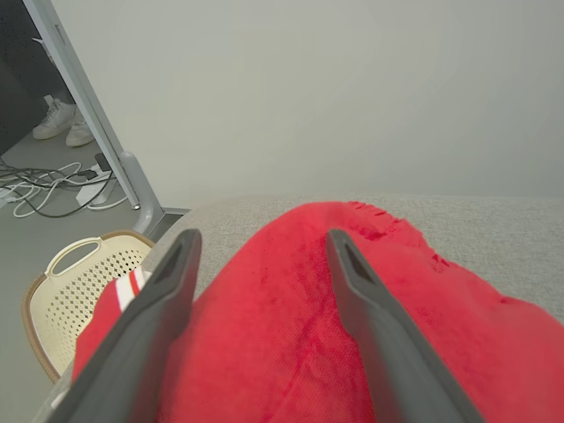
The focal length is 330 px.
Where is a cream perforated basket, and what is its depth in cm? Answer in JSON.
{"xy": [74, 293], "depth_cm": 64.7}
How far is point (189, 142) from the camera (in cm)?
65.3
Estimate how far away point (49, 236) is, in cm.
96.0
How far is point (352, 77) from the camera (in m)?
0.483
